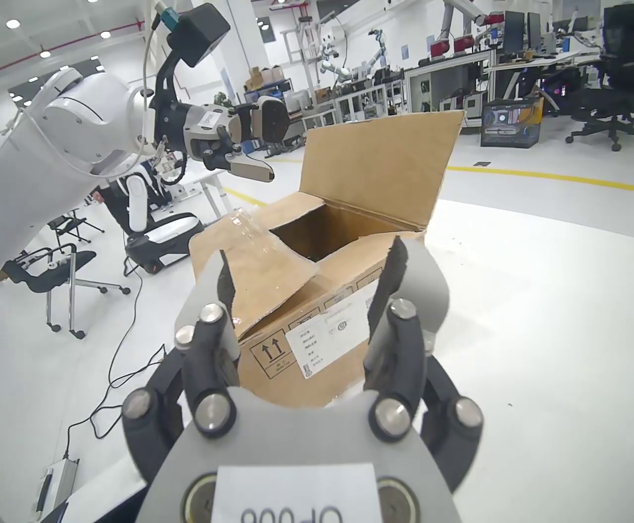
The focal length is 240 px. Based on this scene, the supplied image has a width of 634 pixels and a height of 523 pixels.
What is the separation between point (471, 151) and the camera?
2434 millimetres

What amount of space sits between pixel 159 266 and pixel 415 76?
3.970 meters

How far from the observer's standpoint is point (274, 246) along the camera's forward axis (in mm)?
296

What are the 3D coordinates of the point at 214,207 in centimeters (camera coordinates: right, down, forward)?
(-114.7, -57.6, 292.2)

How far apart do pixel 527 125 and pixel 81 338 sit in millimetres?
4155

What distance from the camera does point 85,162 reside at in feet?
0.953

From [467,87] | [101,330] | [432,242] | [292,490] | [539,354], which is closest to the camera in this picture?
[292,490]

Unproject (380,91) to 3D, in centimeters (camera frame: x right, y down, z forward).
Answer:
(157.6, -357.1, 502.8)

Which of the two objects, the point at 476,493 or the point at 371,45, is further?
the point at 371,45

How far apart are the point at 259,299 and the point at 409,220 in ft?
0.652

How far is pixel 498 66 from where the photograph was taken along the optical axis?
220.2 cm

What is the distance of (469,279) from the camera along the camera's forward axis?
38.0 centimetres

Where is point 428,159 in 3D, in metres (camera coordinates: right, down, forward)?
(0.139, -0.110, 0.270)

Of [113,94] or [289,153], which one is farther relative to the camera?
[289,153]

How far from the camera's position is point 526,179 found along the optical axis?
5.610 feet

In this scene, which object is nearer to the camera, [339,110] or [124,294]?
[124,294]

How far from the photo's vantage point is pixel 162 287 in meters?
1.896

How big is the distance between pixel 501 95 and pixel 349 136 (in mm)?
3328

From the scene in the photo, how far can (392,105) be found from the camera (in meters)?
5.263

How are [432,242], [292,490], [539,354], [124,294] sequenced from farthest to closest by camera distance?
[124,294] → [432,242] → [539,354] → [292,490]

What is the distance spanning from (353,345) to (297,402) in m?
0.090

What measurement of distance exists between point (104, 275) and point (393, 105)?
19.806ft

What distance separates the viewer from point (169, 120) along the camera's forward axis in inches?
10.66
